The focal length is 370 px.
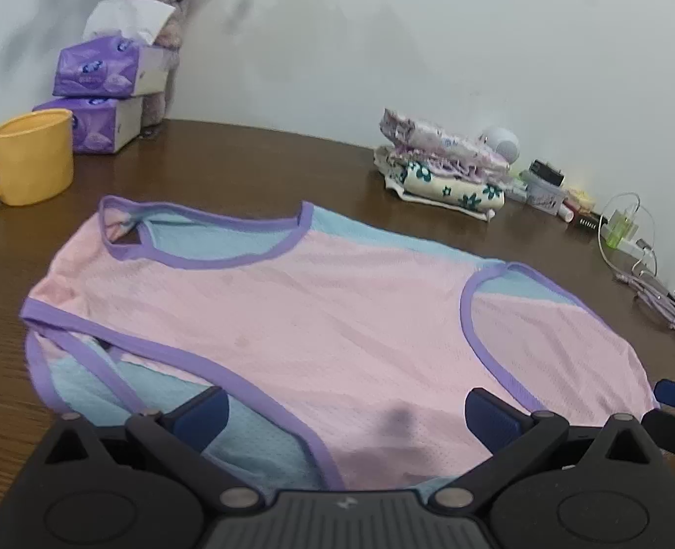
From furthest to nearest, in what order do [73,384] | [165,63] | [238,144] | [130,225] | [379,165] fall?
[379,165]
[238,144]
[165,63]
[130,225]
[73,384]

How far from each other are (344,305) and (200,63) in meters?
0.547

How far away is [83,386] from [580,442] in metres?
0.201

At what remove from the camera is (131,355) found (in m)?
0.171

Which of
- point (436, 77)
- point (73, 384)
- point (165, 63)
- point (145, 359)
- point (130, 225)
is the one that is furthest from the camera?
point (436, 77)

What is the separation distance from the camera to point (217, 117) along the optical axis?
600mm

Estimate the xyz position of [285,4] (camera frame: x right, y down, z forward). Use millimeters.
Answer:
(-92, -470, 499)

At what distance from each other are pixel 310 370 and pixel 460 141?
38.5cm

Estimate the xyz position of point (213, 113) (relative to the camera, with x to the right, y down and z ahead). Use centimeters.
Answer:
(-22.5, -29.6, 59.5)

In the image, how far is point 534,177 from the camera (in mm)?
703

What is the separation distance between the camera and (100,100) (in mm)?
343

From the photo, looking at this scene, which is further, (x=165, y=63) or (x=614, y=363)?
(x=165, y=63)

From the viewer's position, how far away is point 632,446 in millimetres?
62

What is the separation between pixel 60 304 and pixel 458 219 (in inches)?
18.07

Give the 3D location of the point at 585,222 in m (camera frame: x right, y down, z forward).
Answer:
(0.595, -0.138, 0.730)

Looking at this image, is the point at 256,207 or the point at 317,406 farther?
the point at 256,207

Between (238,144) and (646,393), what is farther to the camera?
(238,144)

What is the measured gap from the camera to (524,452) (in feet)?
0.232

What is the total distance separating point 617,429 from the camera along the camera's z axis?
6.9 centimetres

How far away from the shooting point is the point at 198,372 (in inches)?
6.95

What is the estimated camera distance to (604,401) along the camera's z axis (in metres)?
0.242

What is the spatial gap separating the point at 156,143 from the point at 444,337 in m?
0.446

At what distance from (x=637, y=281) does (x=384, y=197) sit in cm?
55.2
